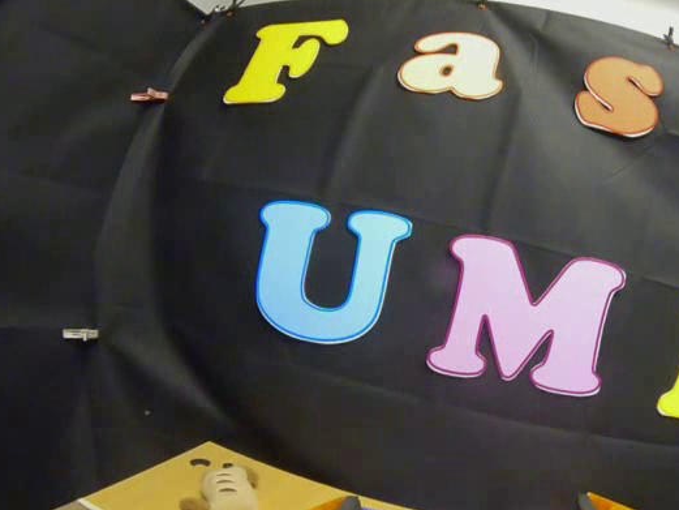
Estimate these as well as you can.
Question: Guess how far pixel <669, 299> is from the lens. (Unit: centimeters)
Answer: roughly 68.0cm

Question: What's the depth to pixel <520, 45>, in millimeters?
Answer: roughly 953mm

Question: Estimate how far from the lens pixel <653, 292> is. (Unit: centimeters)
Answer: roughly 69.6cm

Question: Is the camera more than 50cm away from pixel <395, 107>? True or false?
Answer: true

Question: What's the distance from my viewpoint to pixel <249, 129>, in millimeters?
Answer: roughly 1227mm

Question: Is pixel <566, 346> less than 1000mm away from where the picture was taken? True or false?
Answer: true

